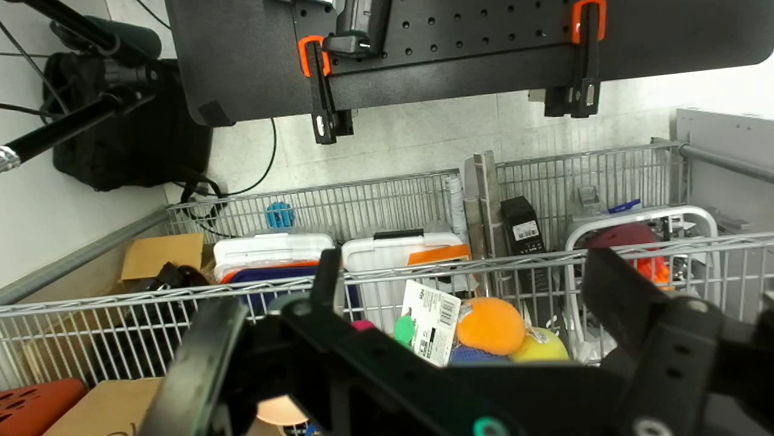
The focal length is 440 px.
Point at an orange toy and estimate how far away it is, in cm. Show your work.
Position in the image: (490, 326)
Opposite edges: (459, 317), (525, 334)
Span in pixels = √((525 - 459)² + (334 - 317)²) = 68 px
True span ≈ 8.0 cm
Distance = focal length × true span / span in pixels = 440 × 8.0 / 68 = 51.8 cm
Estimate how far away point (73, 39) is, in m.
0.951
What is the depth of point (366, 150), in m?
1.274
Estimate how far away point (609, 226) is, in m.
0.995
